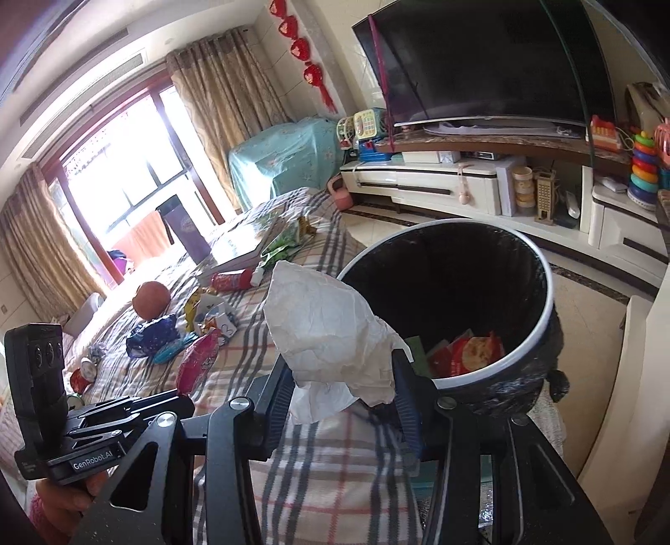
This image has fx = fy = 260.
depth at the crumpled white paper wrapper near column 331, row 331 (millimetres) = 101
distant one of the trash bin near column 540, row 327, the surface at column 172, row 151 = surface at column 172, row 151
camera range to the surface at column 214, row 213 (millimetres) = 2443
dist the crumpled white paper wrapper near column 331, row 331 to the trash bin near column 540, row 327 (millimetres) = 135
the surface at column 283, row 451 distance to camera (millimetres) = 161
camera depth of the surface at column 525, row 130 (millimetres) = 667
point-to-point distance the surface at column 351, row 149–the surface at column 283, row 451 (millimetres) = 1870
